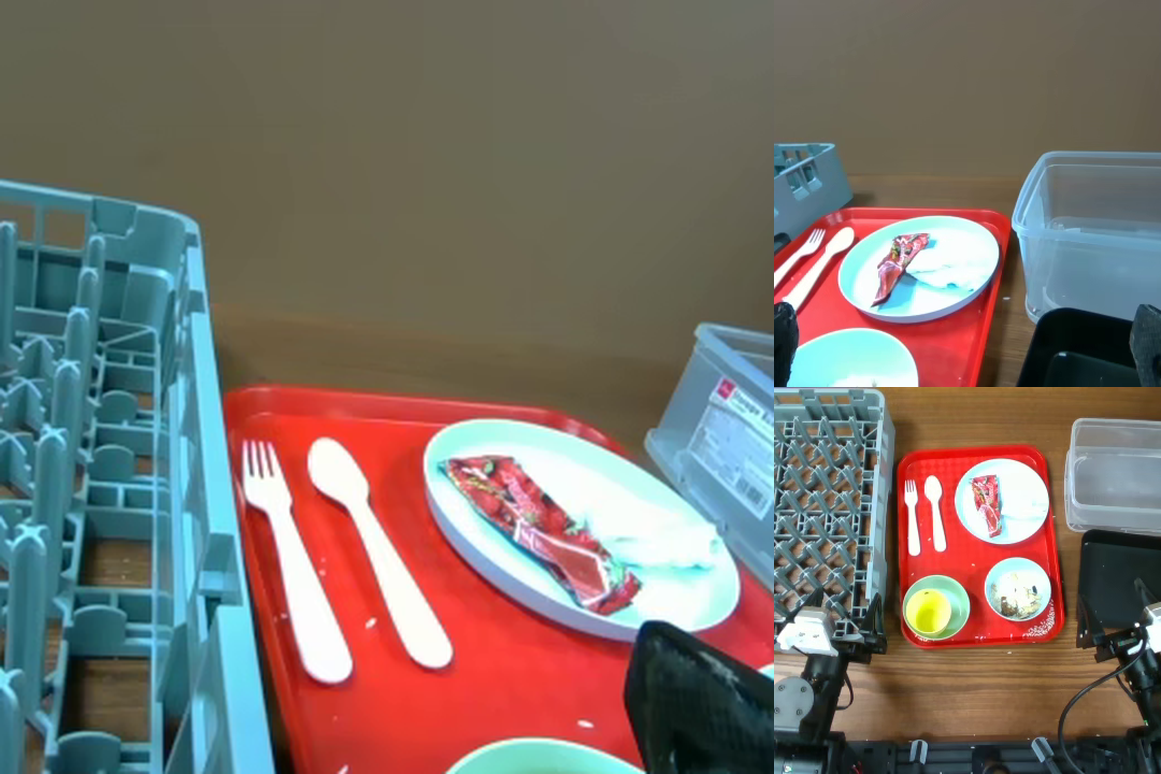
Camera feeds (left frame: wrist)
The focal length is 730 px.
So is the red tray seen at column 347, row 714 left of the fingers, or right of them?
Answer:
Right
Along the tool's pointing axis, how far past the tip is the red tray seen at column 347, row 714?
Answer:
5.3 inches
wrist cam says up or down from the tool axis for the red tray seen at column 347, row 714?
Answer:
Down
